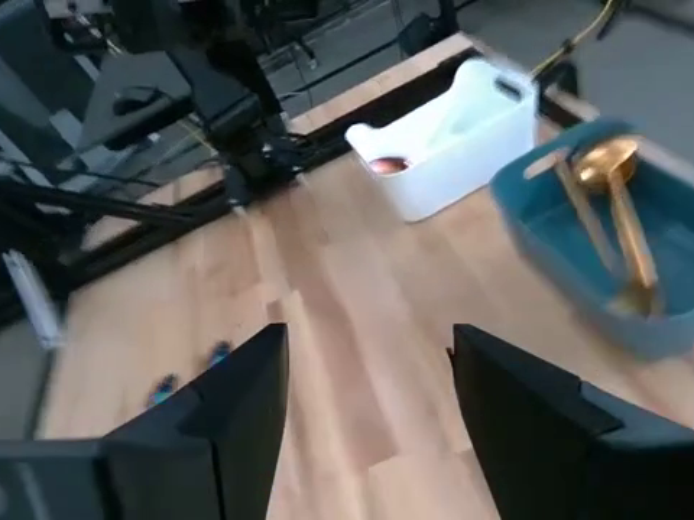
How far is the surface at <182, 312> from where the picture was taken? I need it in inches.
23.7 in
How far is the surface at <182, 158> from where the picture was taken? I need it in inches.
114.9 in
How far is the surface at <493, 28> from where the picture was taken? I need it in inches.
99.5 in
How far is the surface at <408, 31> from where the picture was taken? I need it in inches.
109.4 in
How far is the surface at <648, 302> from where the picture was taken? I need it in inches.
14.5 in
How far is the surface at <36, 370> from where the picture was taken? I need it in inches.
24.9 in
